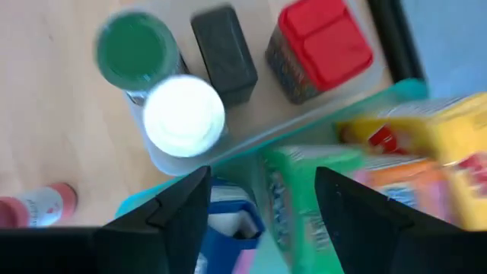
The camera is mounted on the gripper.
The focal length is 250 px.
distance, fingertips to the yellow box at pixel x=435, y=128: 3.8 inches
